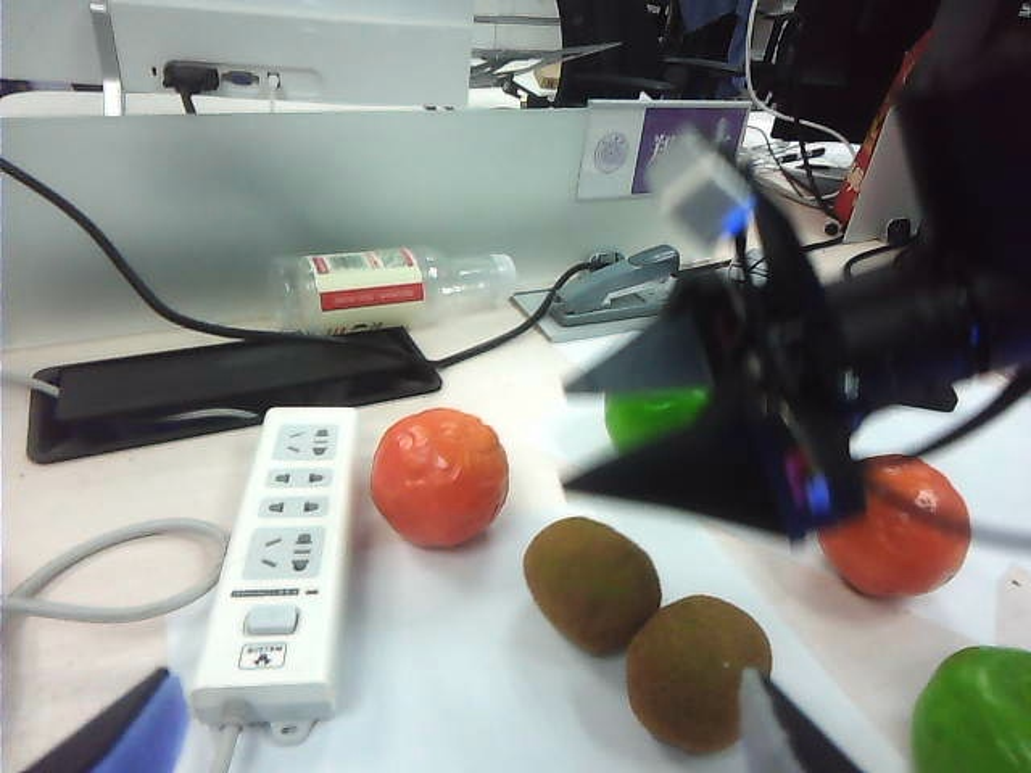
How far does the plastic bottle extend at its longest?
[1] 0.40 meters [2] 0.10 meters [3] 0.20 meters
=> [3] 0.20 meters
